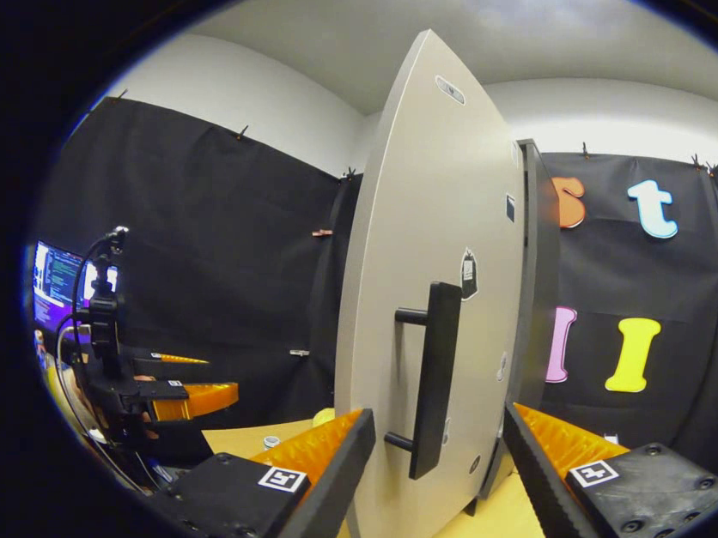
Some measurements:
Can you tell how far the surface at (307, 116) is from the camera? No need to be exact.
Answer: 164 centimeters from the camera.
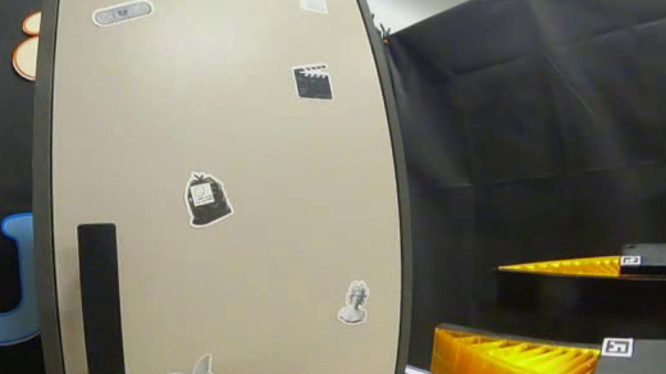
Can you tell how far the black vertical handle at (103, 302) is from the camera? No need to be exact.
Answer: 28 centimeters from the camera.
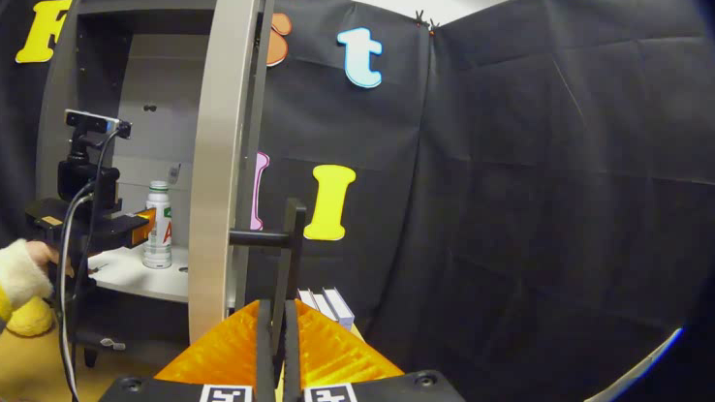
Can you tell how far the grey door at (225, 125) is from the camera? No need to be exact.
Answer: 10 centimeters from the camera.
